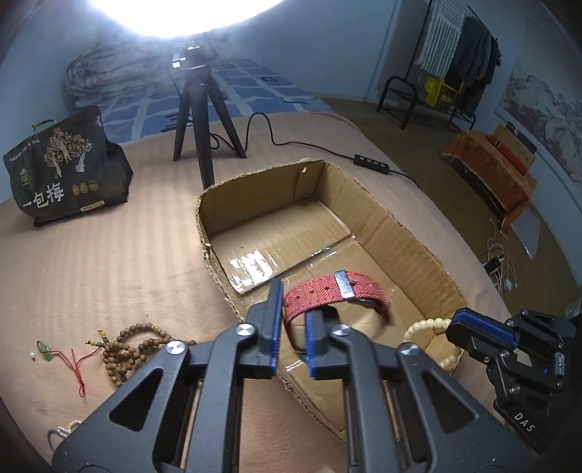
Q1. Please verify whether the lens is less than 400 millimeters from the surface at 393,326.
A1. Yes.

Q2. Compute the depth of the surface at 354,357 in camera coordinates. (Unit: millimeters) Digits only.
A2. 63

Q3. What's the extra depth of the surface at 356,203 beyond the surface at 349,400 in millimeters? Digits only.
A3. 202

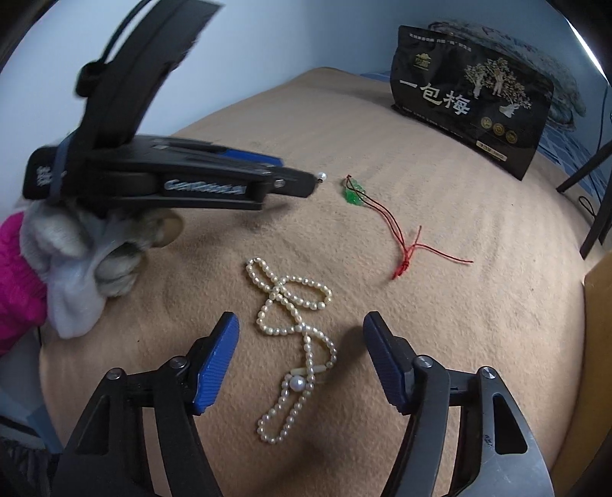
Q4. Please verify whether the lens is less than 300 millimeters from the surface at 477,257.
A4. Yes.

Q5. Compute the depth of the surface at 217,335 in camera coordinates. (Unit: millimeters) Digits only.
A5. 95

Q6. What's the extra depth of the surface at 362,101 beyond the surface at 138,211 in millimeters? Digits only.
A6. 211

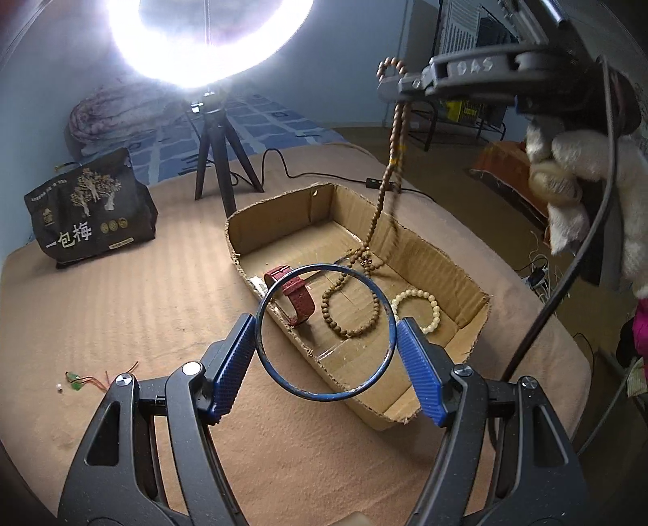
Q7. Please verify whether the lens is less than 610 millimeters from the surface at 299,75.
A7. No.

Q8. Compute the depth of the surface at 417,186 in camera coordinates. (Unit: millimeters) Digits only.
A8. 1207

